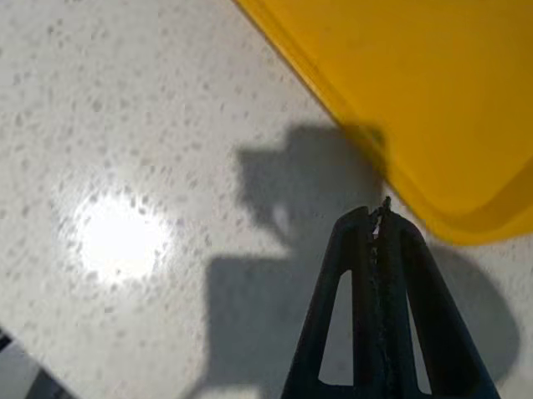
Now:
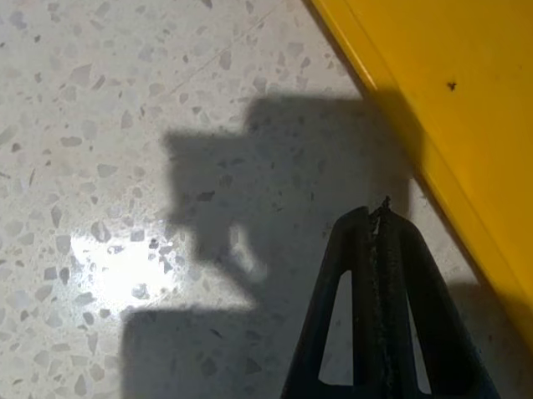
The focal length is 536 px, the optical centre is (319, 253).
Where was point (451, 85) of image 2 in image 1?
out of view
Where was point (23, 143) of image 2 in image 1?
out of view
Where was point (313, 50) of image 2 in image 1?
out of view
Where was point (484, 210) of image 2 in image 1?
out of view
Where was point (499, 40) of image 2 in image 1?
out of view
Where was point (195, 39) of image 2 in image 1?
out of view
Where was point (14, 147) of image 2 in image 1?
out of view
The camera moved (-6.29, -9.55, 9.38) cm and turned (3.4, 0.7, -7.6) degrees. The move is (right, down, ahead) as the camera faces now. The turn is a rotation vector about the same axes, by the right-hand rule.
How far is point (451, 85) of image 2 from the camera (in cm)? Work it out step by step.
In image 1: out of view, so can't triangulate
Estimated depth ≈ 15.4 cm
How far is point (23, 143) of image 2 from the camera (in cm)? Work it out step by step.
In image 1: out of view, so can't triangulate
Estimated depth ≈ 13.3 cm
